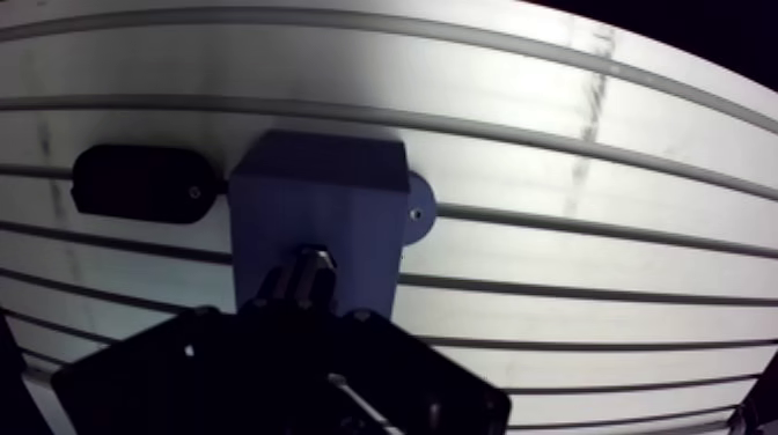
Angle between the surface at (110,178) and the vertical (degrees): 76 deg
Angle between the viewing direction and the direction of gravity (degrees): 26 deg
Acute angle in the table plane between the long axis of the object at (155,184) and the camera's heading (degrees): 82 deg
